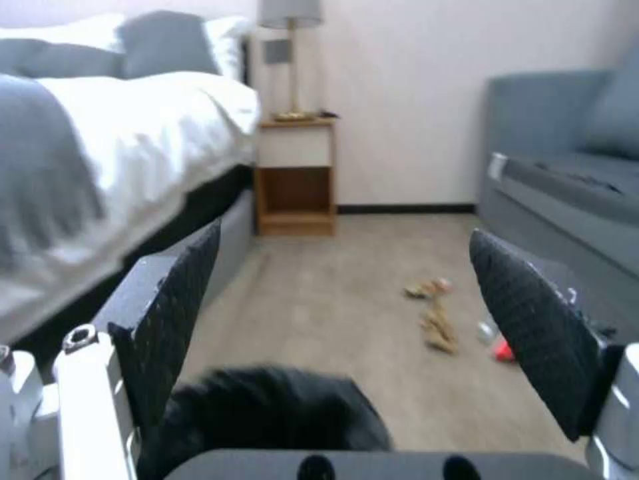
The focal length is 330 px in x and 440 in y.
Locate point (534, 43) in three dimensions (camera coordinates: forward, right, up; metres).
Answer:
(1.697, 1.120, 0.775)

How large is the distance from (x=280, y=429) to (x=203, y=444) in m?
0.09

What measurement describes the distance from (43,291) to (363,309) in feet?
2.77

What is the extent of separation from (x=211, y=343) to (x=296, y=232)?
809 millimetres

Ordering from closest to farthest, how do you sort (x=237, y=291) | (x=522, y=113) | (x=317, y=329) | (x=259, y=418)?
(x=259, y=418)
(x=317, y=329)
(x=237, y=291)
(x=522, y=113)

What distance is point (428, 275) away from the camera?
4.277ft

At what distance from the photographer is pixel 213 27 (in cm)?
167.5

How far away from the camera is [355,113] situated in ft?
6.13

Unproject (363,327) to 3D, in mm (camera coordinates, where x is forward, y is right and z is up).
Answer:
(1024, 134, -206)

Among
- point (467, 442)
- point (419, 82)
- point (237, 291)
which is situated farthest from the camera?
point (419, 82)

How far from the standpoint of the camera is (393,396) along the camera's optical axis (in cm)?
78.7

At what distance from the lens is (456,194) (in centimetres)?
190.7

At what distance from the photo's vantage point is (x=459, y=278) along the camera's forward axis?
1276 mm

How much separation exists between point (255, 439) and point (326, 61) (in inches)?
67.40

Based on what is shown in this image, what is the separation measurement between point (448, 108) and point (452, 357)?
4.135ft

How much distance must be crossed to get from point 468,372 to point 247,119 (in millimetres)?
1036

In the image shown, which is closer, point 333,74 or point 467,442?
point 467,442

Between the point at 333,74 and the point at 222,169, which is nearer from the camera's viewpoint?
the point at 222,169

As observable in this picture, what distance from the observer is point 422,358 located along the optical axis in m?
0.90

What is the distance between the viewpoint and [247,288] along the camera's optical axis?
1.25 m

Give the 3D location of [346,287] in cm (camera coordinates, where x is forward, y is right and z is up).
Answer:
(124.0, 9.9, -13.3)

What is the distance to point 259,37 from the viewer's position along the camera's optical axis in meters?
1.82
